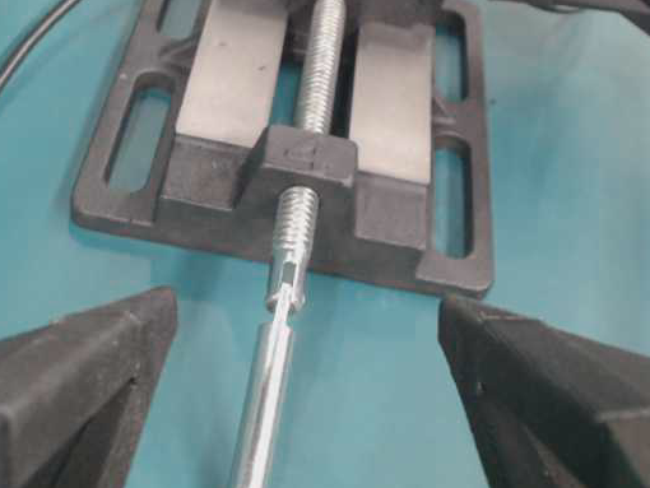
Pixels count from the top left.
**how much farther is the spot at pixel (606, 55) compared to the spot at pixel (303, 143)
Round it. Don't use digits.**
Seventeen centimetres.

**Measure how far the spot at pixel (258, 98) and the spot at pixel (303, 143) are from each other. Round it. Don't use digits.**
Five centimetres.

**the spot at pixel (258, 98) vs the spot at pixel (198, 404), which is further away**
The spot at pixel (258, 98).

